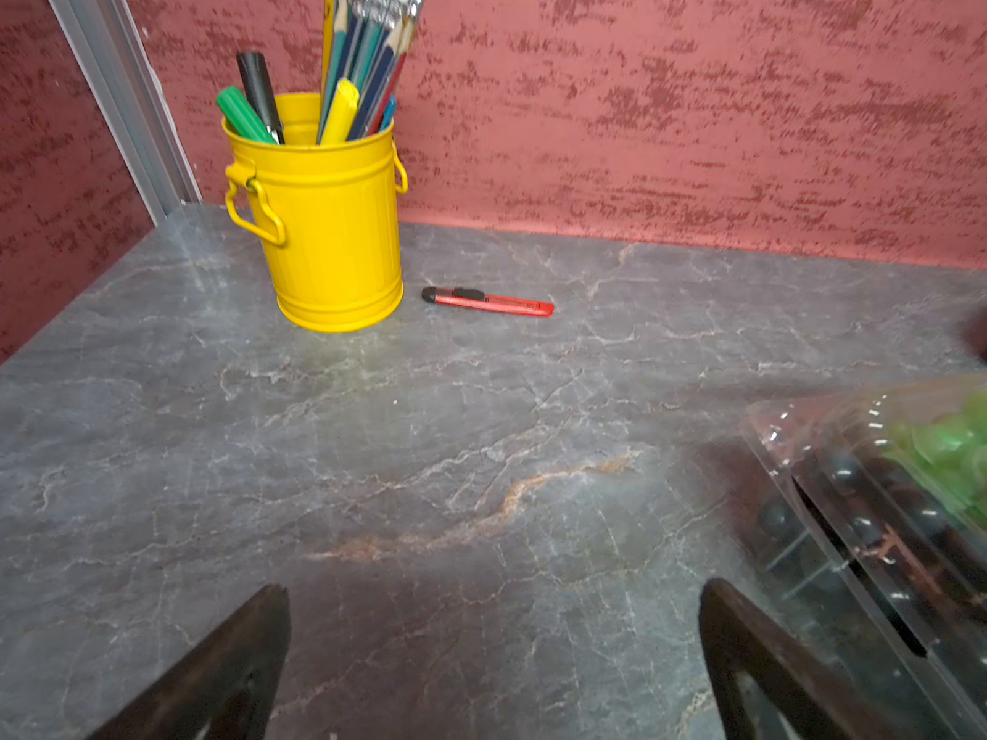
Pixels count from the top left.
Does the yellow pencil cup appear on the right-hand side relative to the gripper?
no
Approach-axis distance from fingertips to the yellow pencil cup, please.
18.6 centimetres
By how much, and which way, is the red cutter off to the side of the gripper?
left 0.5 centimetres
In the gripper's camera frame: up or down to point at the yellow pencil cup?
up
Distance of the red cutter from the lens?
32.2 centimetres
